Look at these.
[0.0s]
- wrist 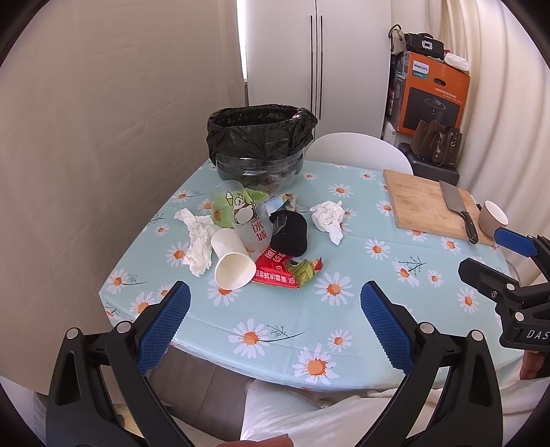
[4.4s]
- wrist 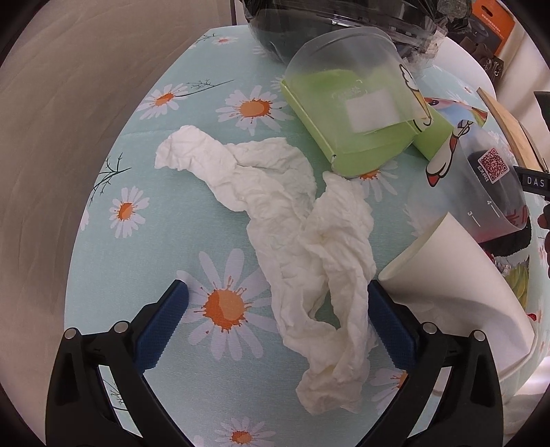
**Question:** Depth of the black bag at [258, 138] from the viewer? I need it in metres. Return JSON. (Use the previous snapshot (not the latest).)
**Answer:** {"answer_m": 0.397}

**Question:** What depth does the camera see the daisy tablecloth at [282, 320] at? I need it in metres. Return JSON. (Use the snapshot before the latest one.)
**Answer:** {"answer_m": 0.298}

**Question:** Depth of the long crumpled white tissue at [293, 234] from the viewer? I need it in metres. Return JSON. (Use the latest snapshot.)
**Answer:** {"answer_m": 0.113}

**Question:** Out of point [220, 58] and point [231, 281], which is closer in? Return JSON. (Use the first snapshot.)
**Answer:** {"answer": "point [231, 281]"}

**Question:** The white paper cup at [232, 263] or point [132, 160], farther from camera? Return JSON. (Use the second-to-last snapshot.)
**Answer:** {"answer": "point [132, 160]"}

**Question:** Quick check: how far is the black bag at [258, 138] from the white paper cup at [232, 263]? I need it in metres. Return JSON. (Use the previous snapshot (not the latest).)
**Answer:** {"answer_m": 0.247}

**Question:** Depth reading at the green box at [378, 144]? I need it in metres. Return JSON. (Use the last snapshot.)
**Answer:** {"answer_m": 0.101}

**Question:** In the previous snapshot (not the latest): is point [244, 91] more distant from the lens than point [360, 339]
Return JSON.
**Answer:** {"answer": true}

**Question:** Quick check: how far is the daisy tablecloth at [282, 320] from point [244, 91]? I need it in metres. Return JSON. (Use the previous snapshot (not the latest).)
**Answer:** {"answer_m": 1.482}

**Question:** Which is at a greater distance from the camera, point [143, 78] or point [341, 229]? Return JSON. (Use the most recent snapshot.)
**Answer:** {"answer": "point [143, 78]"}

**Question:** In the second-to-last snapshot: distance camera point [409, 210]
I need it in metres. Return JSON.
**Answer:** {"answer_m": 0.445}

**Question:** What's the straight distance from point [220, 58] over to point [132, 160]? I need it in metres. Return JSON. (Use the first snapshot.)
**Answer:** {"answer_m": 0.793}

